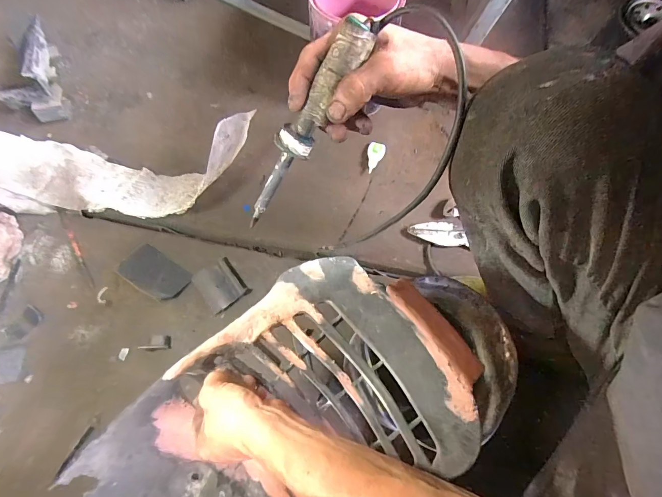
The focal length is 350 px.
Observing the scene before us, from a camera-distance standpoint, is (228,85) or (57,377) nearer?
(57,377)

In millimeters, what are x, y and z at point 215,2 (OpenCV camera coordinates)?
(-280, -595, 859)

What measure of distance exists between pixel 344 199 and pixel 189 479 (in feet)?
1.62

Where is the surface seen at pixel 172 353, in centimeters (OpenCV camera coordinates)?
(-25.1, 16.6, 55.1)

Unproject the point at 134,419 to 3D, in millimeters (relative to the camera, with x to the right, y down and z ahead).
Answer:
(-218, 190, 385)

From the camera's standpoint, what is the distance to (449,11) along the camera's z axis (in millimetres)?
883

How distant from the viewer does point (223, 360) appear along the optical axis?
1.296ft

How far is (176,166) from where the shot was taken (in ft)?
2.37

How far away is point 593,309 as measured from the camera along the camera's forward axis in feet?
0.99

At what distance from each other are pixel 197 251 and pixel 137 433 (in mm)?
306

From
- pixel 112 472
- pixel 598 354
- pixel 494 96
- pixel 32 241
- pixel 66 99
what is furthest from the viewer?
pixel 66 99

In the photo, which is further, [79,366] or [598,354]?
[79,366]

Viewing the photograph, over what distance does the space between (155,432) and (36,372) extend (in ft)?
0.94

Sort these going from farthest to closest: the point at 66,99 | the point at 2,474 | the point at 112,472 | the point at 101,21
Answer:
the point at 101,21, the point at 66,99, the point at 2,474, the point at 112,472

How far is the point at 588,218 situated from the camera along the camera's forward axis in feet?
0.74

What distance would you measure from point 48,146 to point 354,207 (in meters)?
0.60

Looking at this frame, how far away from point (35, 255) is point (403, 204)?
664mm

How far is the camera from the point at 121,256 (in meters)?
0.62

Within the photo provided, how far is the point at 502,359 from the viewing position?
0.39m

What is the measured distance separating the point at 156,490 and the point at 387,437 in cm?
32.3

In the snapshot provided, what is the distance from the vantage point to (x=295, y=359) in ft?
1.22

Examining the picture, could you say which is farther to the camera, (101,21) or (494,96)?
(101,21)

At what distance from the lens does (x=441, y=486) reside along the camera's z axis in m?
0.24
